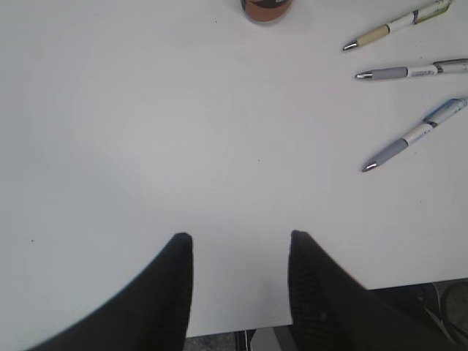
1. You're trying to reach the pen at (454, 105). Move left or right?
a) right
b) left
a
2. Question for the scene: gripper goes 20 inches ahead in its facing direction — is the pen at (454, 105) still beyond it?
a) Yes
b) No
b
